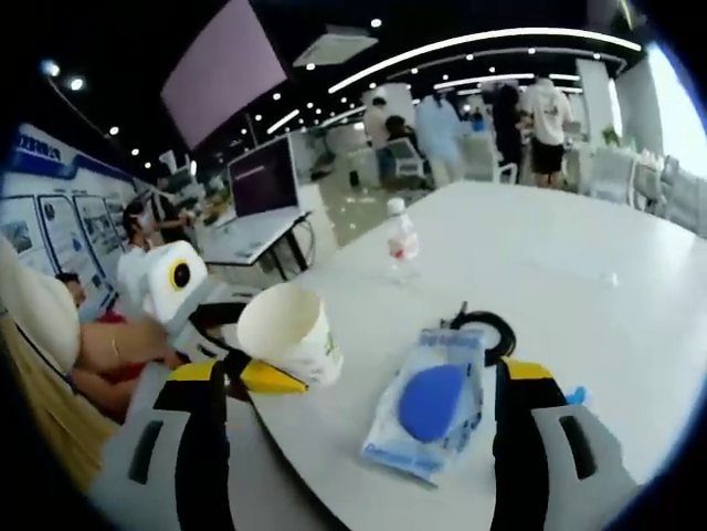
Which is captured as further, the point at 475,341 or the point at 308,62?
the point at 308,62

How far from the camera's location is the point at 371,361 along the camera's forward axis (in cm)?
34.3

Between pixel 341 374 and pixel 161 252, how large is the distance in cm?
29.6

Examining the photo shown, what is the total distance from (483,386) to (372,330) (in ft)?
0.710

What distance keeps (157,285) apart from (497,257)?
0.585 meters

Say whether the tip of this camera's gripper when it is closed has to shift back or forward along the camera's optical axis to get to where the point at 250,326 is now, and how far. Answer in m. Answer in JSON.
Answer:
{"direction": "forward", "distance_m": 0.032}

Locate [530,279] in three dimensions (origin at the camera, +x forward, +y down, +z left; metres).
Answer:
(0.377, 0.036, -0.345)

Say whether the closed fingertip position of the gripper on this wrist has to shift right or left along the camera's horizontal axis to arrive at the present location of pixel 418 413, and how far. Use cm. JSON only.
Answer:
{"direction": "right", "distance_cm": 6.2}

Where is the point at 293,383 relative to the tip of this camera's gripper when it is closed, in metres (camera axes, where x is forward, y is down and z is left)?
(0.024, 0.034, 0.059)

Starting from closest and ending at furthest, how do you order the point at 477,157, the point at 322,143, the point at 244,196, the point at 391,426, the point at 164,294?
the point at 164,294 < the point at 391,426 < the point at 244,196 < the point at 477,157 < the point at 322,143

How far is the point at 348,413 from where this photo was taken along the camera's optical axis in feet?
0.889

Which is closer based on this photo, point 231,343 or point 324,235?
point 231,343

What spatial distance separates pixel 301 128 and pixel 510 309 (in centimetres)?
537.7

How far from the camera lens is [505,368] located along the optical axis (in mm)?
83

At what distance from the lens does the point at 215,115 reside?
21.03 inches

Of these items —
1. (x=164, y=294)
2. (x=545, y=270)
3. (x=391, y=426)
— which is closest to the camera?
(x=164, y=294)

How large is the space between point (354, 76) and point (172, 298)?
526.0 cm

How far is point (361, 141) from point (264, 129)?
7.266ft

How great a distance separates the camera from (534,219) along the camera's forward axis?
56.2 cm

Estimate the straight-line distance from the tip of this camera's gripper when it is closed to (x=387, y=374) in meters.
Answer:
0.218

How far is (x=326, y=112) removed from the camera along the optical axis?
14.500 ft

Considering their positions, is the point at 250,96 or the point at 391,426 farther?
the point at 250,96

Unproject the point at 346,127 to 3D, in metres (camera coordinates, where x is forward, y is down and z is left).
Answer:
(4.597, -2.949, 0.267)

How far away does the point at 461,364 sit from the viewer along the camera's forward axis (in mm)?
271

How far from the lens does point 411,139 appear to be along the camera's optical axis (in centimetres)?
256.2

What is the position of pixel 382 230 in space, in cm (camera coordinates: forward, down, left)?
(75.7, -9.9, -7.9)

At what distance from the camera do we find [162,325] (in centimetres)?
14.3
